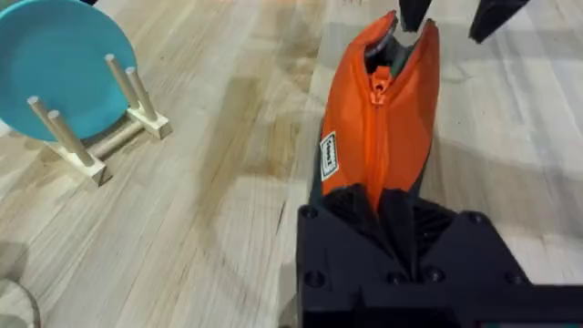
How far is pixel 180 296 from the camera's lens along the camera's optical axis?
0.232 meters

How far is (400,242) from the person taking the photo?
4.89 inches

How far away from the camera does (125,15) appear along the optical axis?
1.438 ft

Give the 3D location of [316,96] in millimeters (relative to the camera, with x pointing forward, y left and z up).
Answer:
(357, -30, 77)

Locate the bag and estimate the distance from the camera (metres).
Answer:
(383,118), 0.219 metres

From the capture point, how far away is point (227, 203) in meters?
0.277

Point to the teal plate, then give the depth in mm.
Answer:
(55,63), 255 mm

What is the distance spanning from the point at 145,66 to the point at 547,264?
0.427 meters

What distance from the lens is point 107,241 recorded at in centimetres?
25.4

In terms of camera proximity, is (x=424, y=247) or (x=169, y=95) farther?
(x=169, y=95)

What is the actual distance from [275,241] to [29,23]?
235 mm

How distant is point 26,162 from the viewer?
0.295 metres

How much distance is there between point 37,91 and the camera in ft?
0.831

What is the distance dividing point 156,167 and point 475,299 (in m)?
0.270

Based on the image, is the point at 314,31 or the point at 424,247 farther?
the point at 314,31

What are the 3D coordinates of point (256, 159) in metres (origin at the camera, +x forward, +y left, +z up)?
(0.305, 0.030, 0.007)

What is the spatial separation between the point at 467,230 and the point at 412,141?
0.395 feet

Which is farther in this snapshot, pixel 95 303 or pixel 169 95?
pixel 169 95

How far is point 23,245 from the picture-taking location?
250mm
